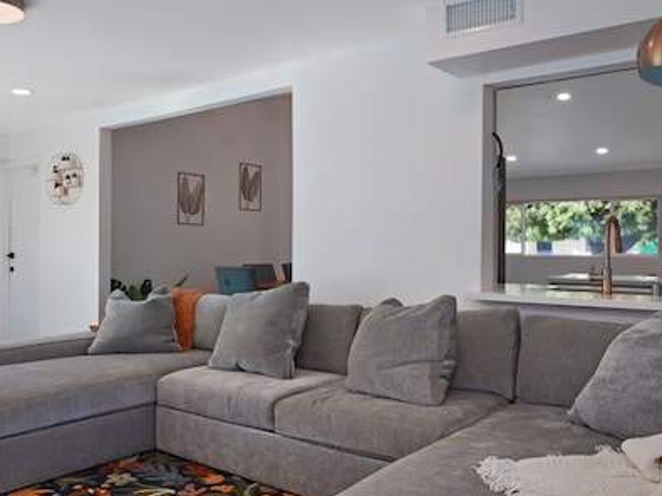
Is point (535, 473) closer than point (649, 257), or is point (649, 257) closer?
point (535, 473)

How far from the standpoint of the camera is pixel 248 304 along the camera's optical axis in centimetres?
373

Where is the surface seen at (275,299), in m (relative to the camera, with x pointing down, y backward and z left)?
(0.28, -3.63, 0.31)

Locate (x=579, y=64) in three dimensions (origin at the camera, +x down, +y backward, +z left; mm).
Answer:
(-902, -3409, -1215)

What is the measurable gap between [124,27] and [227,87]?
1.26m

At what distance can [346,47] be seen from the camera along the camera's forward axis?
409 centimetres

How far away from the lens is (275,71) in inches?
179

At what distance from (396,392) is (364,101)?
1.93 meters

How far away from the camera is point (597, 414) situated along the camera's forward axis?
2.44m

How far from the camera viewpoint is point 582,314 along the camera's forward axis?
3.45m

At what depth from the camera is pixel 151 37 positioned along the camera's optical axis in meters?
3.81

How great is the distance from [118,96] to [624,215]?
824 cm

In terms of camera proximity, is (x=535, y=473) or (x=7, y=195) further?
(x=7, y=195)

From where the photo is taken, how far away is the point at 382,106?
13.2ft

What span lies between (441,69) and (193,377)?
208 centimetres

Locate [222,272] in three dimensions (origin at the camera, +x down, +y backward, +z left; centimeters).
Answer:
(23, -615, 103)

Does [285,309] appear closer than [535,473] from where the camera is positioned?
No

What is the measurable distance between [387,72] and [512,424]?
2273 mm

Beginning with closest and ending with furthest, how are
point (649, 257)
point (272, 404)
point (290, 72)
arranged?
point (272, 404)
point (290, 72)
point (649, 257)

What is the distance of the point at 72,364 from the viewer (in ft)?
11.7

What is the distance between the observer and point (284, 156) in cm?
844

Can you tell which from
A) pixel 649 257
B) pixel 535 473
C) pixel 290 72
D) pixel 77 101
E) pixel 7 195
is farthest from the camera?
pixel 649 257

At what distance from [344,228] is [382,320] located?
3.72 ft
